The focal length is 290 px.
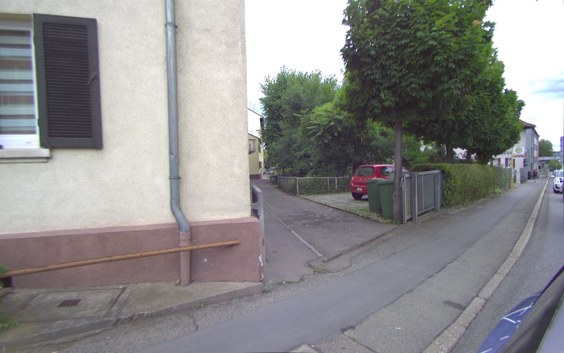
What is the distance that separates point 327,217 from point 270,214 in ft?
6.47

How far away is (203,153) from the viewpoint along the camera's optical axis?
336 centimetres

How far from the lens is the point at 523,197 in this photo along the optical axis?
1478cm

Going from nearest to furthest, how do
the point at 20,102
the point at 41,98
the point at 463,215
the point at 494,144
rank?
the point at 41,98, the point at 20,102, the point at 463,215, the point at 494,144

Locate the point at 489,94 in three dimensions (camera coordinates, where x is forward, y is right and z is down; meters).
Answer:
(8.91, 6.46, -2.32)

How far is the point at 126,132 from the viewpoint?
10.5 ft

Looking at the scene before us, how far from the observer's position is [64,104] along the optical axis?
3027 millimetres

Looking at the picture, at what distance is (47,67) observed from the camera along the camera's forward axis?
297cm

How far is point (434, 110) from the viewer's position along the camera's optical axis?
6.82 m

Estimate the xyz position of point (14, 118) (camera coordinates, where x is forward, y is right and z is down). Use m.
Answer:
(3.23, -2.92, -0.58)

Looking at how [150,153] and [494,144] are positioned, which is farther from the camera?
[494,144]

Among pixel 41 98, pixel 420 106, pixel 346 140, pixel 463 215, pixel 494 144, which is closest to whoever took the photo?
pixel 41 98

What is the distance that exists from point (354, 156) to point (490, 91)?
9.93 meters

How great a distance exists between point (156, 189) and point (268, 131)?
4032 centimetres

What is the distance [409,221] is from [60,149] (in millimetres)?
7108

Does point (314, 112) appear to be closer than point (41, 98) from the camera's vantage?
No

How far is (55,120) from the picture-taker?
2.96 metres

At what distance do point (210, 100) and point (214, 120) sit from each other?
215 millimetres

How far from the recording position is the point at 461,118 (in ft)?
29.7

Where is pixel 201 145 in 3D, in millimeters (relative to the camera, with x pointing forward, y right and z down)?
(3354, -884, -303)

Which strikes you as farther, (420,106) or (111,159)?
(420,106)

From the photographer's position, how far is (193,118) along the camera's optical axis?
334cm

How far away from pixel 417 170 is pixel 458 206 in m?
2.78
